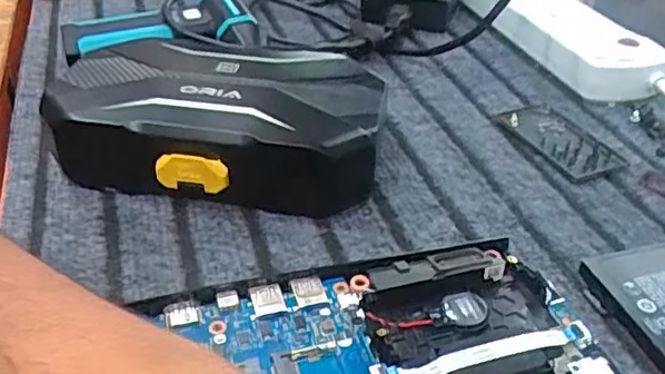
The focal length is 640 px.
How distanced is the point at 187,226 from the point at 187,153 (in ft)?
0.126

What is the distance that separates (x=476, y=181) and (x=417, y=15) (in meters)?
0.207

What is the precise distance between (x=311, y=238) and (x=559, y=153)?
0.169 meters

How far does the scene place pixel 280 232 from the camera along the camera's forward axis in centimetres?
33.6

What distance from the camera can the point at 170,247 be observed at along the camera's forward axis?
12.84 inches

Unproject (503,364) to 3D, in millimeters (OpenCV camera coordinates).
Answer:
(67, 70, 253)

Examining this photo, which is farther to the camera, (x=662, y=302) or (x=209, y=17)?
(x=209, y=17)

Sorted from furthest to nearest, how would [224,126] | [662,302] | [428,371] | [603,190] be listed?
1. [603,190]
2. [224,126]
3. [662,302]
4. [428,371]

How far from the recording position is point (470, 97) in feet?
1.495

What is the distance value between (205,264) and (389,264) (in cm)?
9.2

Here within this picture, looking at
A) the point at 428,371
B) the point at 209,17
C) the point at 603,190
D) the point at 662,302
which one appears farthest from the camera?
the point at 209,17

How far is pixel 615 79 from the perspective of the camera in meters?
0.450

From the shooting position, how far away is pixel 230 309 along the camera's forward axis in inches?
10.57

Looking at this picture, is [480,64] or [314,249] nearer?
[314,249]

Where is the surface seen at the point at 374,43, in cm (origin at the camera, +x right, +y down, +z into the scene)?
(3.3, -11.2, 50.3)

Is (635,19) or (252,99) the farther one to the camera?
(635,19)

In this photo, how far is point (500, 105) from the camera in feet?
1.467

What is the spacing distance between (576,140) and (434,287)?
182 millimetres

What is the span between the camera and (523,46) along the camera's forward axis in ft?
1.621

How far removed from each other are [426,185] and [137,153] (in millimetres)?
162

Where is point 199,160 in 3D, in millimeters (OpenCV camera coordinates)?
(-68, -13, 329)

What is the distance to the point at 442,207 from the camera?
0.358 meters

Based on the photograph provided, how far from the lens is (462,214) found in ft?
1.163
